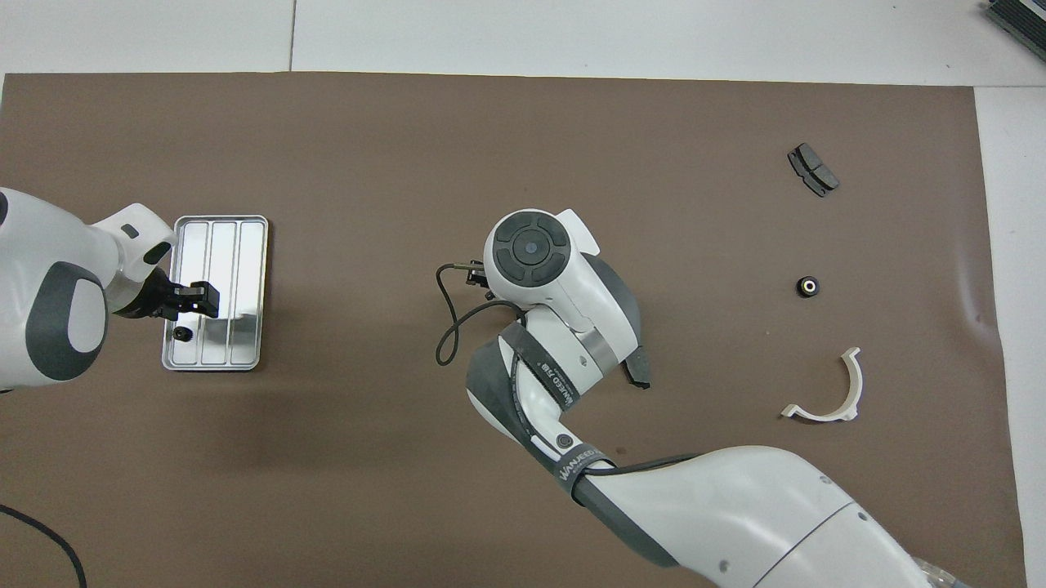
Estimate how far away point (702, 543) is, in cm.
39.4
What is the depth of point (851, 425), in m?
0.854
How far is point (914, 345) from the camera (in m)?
0.875
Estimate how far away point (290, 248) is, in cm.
88.6
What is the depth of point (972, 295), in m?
0.887
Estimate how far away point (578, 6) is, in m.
0.960
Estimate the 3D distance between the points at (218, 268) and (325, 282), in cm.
16.5
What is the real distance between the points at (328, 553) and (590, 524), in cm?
38.8
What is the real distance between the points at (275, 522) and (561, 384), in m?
0.562
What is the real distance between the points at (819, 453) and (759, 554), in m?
0.570
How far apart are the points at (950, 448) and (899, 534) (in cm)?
15.4
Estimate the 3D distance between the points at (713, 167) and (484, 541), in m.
0.685
